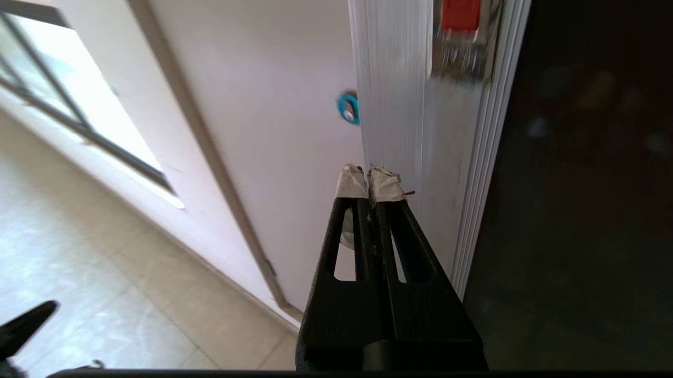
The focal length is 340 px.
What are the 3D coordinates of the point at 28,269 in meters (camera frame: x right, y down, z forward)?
(-1.748, 0.456, 1.941)

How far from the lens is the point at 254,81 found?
1.832ft

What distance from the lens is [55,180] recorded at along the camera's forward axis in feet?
7.89

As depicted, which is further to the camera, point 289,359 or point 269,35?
point 289,359

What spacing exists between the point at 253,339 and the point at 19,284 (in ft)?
4.77

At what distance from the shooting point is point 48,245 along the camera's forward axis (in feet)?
6.70

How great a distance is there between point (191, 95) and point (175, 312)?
1313 mm

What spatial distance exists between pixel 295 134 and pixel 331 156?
0.08 metres

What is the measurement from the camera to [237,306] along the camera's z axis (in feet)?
5.28

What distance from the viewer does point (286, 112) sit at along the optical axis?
55.6 cm

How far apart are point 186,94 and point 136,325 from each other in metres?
1.40

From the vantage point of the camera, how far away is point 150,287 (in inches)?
69.62

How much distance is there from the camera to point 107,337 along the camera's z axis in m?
1.61

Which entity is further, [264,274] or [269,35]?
[264,274]

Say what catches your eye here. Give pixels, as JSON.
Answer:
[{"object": "window", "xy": [79, 116]}, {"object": "latch", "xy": [461, 13]}]

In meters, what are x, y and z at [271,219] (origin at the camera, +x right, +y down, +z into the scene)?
(-0.162, 0.077, 0.877)

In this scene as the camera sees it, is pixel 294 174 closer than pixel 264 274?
Yes

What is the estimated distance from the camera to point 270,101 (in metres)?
0.56
